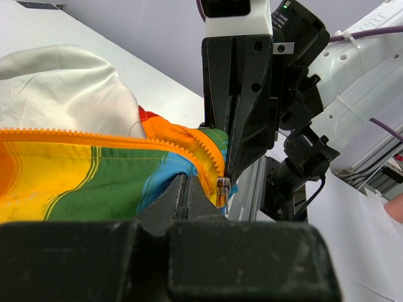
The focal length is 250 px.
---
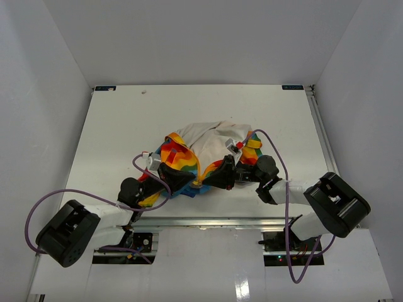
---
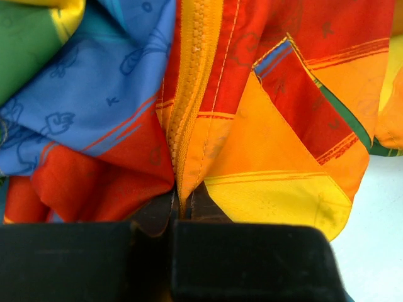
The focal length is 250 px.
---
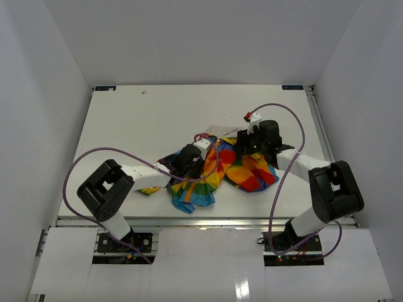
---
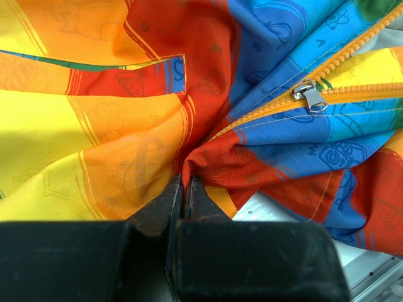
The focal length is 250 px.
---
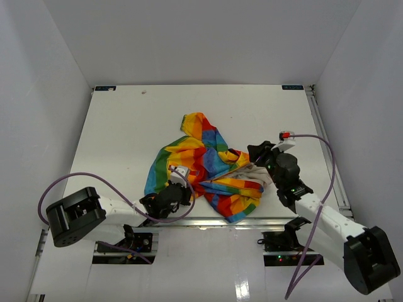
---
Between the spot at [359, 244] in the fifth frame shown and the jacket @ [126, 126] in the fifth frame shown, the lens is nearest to the jacket @ [126, 126] in the fifth frame shown.
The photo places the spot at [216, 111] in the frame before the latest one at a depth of 14 cm.
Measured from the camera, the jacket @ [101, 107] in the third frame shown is 10 cm away.
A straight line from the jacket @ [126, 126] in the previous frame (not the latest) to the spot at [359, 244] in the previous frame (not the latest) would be 17 cm long.
